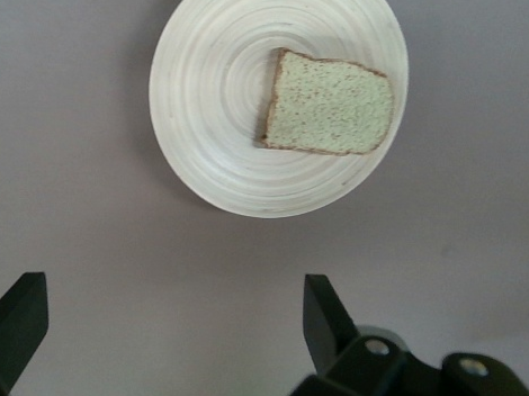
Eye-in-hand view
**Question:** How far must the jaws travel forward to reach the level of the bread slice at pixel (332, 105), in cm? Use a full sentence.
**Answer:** The fingertips would draw level with the bread slice at pixel (332, 105) after a forward move of 35.1 cm.

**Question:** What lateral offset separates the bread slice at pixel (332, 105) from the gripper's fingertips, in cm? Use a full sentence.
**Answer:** The lateral move that lines the hand up with the bread slice at pixel (332, 105) is 16.1 cm right.

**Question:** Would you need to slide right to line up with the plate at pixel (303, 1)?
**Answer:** Yes

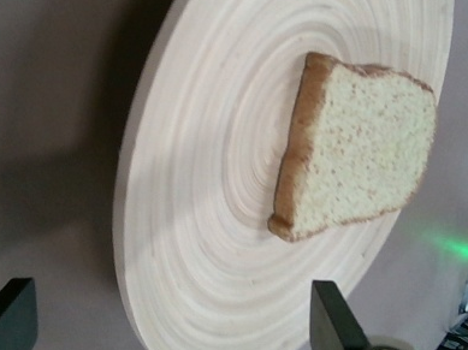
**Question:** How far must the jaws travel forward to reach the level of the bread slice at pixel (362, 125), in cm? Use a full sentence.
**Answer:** The fingertips would draw level with the bread slice at pixel (362, 125) after a forward move of 14.6 cm.

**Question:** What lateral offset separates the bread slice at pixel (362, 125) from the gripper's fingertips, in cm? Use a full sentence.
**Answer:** The lateral move that lines the hand up with the bread slice at pixel (362, 125) is 11.5 cm right.

